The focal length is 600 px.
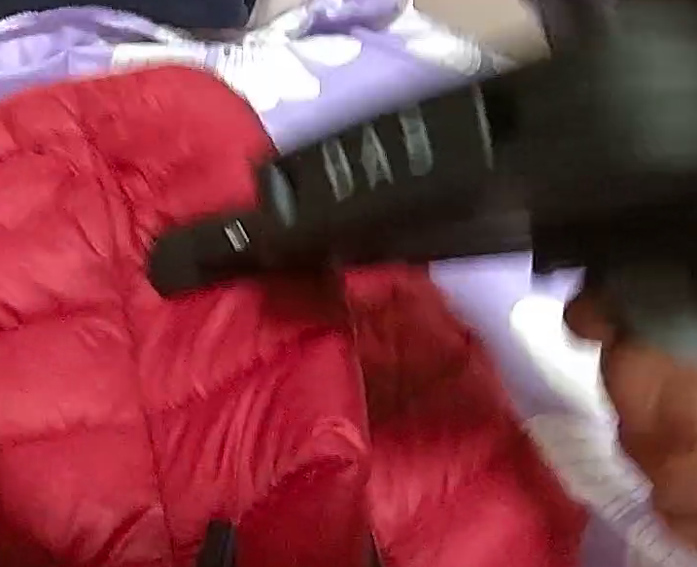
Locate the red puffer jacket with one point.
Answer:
(65, 301)

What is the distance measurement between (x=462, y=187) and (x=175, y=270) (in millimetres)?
84

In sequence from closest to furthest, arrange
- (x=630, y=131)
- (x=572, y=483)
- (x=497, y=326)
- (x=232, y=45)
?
(x=630, y=131), (x=572, y=483), (x=497, y=326), (x=232, y=45)

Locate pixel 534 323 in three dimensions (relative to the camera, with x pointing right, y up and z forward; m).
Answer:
(0.095, -0.018, 0.297)

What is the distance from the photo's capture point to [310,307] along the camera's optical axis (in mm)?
141

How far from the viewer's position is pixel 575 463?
0.772ft

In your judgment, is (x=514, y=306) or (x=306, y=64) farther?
(x=306, y=64)

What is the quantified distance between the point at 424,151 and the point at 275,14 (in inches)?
19.56

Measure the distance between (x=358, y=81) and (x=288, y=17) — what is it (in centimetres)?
11.4

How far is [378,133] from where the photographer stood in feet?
0.28

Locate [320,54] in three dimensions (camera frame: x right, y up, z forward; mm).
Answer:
(-21, 200, 494)

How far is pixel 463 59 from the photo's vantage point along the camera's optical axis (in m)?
0.52

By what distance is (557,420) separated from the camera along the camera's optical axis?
9.91 inches

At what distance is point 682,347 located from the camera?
0.10m

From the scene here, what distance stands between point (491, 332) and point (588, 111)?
0.23m

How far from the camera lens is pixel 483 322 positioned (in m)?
0.29

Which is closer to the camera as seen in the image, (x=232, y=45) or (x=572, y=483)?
(x=572, y=483)

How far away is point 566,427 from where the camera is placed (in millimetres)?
250
